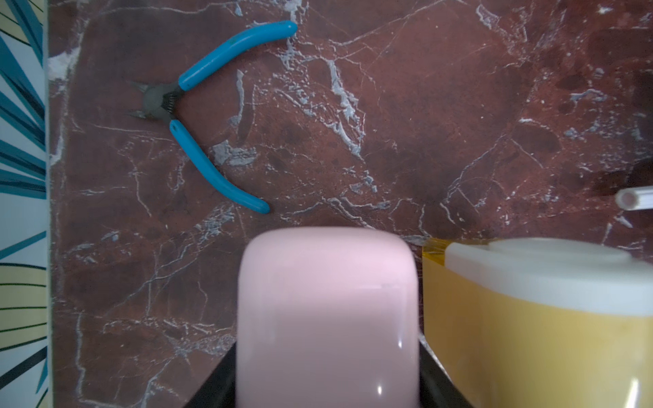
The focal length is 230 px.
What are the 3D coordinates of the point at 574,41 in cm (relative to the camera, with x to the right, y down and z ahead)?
(15.8, -9.6, 14.5)

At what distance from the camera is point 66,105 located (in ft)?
0.561

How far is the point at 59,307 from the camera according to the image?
6.35 inches

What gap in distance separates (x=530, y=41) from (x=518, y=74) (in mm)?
22

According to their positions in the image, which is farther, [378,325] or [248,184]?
[248,184]

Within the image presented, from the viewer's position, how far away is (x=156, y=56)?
168mm

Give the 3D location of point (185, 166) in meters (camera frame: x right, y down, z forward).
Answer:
(-0.099, -0.024, 0.161)

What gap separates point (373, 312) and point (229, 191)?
0.394ft

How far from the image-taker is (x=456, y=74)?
15.0 centimetres

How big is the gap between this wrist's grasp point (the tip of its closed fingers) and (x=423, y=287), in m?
0.074

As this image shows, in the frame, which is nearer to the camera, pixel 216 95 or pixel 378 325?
pixel 378 325

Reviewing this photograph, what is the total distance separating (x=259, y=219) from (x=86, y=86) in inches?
6.46

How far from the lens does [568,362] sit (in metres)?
0.062

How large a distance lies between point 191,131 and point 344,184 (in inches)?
4.48

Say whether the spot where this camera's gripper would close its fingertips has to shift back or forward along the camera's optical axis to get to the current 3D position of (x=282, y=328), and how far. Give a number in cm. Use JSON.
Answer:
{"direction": "back", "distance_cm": 3.5}

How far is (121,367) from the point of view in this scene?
0.155m

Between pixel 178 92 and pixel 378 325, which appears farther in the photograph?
pixel 178 92

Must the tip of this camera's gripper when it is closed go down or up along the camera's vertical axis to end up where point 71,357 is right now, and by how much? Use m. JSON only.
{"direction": "down", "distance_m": 0.051}

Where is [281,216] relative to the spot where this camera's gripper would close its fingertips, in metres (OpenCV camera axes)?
(-0.030, -0.042, 0.058)

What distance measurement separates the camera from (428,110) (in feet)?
0.491

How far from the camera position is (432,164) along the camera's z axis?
14.8 cm

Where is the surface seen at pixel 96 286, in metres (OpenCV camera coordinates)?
(-0.162, 0.055, 0.160)

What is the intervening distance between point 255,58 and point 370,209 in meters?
0.128

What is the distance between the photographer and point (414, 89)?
0.151 meters
